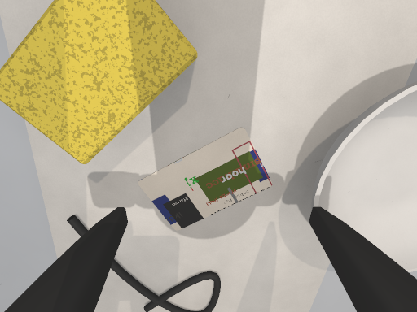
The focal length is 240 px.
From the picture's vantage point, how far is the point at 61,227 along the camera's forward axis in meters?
0.18

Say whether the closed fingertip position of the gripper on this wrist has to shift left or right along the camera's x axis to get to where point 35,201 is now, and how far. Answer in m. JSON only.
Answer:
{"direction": "left", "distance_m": 0.136}

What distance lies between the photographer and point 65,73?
0.365 feet

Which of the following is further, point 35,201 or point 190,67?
point 35,201

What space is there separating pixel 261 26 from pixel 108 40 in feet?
0.27

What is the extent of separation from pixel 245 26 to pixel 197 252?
174 mm

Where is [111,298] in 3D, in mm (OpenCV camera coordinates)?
(-91, 135, 223)

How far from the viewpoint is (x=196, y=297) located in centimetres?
22.9

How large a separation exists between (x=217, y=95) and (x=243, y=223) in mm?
105

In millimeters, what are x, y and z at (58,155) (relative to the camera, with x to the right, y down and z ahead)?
(-102, 0, 160)

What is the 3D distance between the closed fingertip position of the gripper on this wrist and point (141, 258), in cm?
10.8

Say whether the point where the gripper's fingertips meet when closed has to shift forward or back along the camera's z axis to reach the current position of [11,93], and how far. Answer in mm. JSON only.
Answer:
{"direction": "back", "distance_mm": 22}

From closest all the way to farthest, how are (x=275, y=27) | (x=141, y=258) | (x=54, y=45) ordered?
(x=54, y=45)
(x=275, y=27)
(x=141, y=258)

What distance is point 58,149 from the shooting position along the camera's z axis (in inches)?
6.22

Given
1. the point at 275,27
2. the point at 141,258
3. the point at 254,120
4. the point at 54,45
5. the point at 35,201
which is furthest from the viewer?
the point at 141,258

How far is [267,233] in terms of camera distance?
0.653ft

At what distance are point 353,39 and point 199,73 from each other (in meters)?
0.09

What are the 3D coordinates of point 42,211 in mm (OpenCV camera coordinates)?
(-128, 43, 181)

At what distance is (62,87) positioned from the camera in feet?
0.37

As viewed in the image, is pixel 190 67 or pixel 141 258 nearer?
pixel 190 67

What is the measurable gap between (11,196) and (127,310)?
0.487 ft

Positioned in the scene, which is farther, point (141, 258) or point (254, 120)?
point (141, 258)

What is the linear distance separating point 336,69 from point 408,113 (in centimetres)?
5.9

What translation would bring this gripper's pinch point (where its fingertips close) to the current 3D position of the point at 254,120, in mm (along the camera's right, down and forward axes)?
(24, -58, 21)

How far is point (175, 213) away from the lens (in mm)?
184

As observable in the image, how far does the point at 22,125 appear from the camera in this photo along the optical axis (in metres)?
0.15

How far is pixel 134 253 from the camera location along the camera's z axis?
7.91 inches
